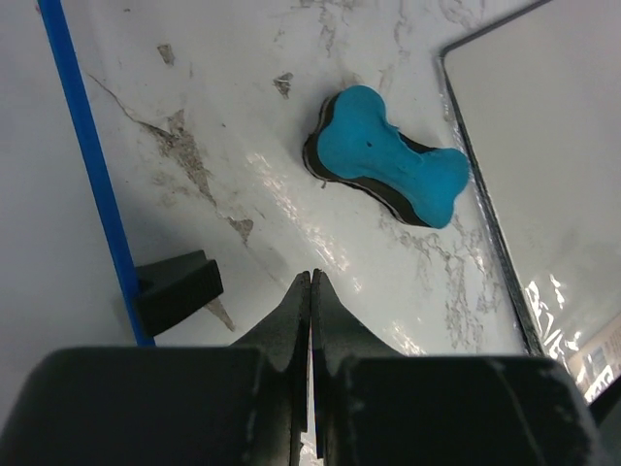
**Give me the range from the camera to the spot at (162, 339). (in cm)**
15.3 cm, roughly.

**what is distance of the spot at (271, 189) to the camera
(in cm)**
That's 16.0 cm.

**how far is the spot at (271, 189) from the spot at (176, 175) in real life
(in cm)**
3.8 cm

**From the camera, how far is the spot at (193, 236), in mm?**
151 mm or so.

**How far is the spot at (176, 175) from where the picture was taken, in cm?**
It's roughly 14.5 cm from the lens.

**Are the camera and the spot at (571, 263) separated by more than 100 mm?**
Yes

